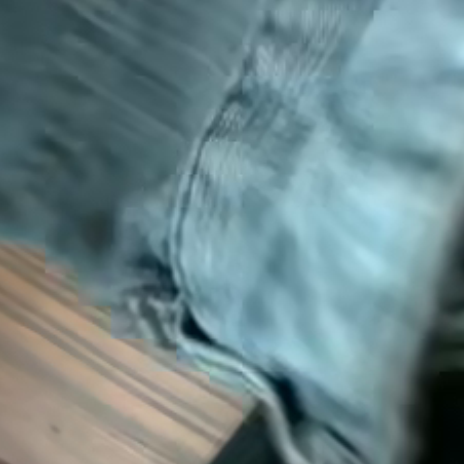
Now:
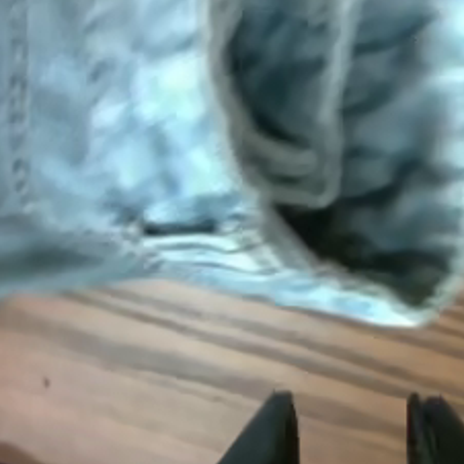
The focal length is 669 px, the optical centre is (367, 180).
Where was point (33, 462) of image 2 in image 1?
out of view
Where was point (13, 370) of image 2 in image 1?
[25, 407]
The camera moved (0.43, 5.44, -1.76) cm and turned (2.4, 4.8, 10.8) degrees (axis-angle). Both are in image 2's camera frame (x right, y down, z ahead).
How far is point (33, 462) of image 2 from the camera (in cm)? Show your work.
Same point in image 1: out of view, so can't triangulate
Depth ≈ 30.1 cm
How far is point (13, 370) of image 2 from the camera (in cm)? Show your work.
Same point in image 1: (25, 407)
Lens distortion: small
Without the rotation = (25, 407) rotated by (-2.4, -4.8, -10.8) degrees = (0, 520)
Parallax in y = 520 - 370 = 150 px
Pixels from centre = 520 - 180 = 340 px
Depth = (focal length × move down - pixels from centre × move ahead) / parallax = (669 × 5.44 - 340 × (-1.76)) / 150 = (3639.36 - (-598.4)) / 150 = 4237.76 / 150 = 28.3 cm
